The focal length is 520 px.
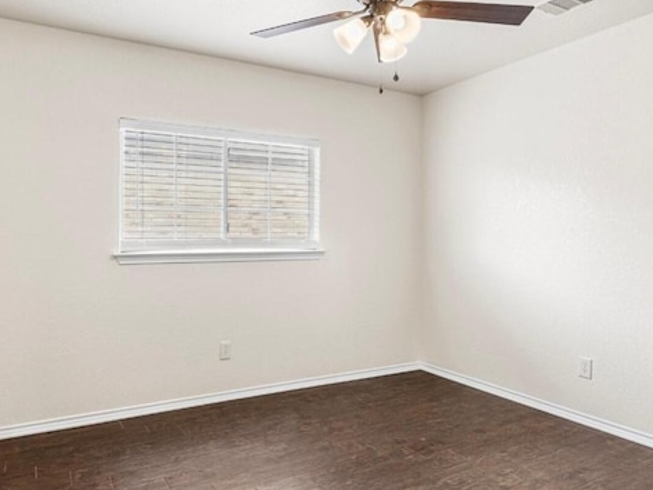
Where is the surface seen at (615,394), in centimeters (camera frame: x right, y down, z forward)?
(175, 90, 326)

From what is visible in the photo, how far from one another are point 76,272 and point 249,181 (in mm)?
1363

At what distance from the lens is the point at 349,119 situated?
14.2 ft

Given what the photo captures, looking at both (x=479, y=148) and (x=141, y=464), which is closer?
(x=141, y=464)

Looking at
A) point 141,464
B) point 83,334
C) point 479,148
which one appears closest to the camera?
point 141,464

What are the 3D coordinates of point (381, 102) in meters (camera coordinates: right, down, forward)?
(0.47, -1.23, 4.50)

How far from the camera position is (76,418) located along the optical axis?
10.6 ft

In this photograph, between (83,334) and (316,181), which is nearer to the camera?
(83,334)

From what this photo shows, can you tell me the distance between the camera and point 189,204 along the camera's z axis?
12.0 feet

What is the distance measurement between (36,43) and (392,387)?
345cm

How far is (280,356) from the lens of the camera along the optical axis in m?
4.01

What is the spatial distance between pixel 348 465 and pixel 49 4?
2.97 m

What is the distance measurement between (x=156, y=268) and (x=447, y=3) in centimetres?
245

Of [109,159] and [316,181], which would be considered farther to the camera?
[316,181]

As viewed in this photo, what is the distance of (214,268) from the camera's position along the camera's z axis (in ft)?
12.2

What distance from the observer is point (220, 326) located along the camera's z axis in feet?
12.3

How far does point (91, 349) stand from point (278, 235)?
1.54 metres

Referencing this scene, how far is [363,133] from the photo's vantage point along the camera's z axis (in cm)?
440

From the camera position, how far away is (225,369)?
149 inches

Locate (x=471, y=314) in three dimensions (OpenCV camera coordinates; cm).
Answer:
(116, 55, 427)

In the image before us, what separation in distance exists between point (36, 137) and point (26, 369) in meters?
1.40

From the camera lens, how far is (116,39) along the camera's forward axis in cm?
331

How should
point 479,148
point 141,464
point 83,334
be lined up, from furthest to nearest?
point 479,148, point 83,334, point 141,464
